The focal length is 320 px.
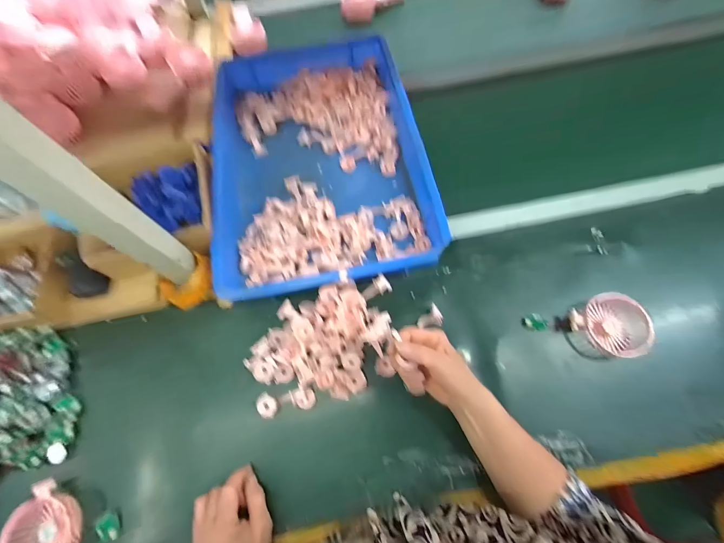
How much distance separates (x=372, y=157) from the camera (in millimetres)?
626

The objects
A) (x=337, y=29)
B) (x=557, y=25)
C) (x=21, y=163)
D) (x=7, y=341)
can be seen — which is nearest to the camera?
(x=21, y=163)

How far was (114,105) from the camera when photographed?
73.9 cm

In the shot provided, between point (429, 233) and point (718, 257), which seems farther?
point (718, 257)

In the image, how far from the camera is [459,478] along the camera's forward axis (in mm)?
436

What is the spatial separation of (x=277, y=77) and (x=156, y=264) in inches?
19.76

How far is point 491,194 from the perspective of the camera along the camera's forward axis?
0.578 meters

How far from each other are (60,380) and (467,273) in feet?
2.230

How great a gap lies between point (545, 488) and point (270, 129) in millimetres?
752

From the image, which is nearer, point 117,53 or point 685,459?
point 685,459

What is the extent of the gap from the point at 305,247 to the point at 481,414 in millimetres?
364

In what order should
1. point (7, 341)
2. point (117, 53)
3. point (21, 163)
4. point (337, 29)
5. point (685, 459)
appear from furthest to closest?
point (337, 29) → point (117, 53) → point (7, 341) → point (685, 459) → point (21, 163)

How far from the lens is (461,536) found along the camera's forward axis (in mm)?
313

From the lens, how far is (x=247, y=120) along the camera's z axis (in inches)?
26.44

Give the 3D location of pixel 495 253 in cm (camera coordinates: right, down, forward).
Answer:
(23.5, -3.2, 55.8)

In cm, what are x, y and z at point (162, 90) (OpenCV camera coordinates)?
(-43.0, -39.0, 68.7)

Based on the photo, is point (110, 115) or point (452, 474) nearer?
point (452, 474)

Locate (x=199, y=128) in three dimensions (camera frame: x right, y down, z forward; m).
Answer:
(-0.356, -0.315, 0.701)

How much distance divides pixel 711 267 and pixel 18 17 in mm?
1672

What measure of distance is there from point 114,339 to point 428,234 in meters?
0.557

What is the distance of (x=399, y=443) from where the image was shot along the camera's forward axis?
464 millimetres

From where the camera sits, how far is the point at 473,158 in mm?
590

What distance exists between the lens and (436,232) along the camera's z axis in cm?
51.5
